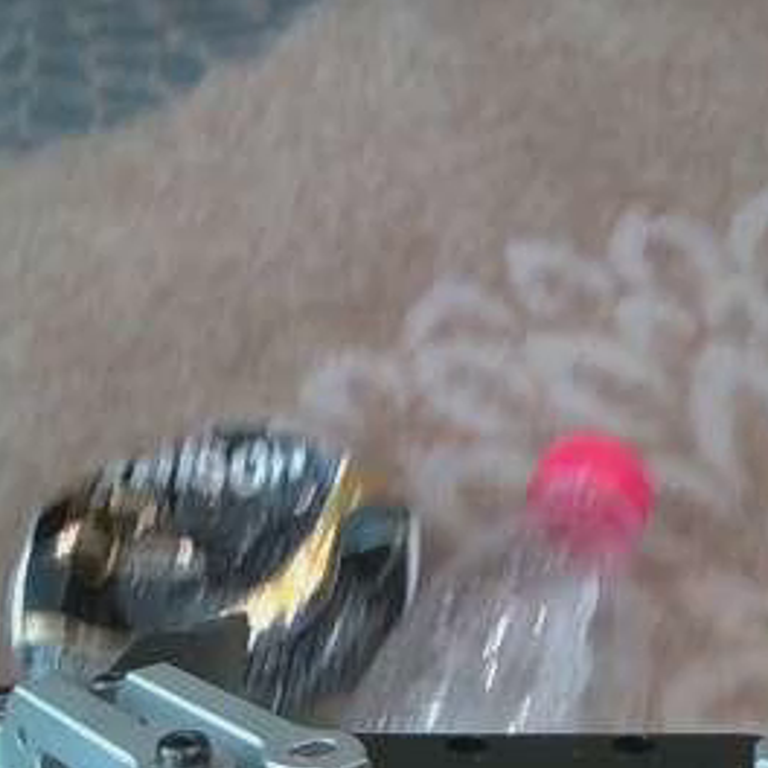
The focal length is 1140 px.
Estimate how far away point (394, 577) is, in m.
0.282
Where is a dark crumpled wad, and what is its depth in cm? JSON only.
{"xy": [196, 536], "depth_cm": 30.0}
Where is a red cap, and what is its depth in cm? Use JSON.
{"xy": [592, 487], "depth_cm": 29.3}
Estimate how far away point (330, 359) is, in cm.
40.8
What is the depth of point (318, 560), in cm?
28.8
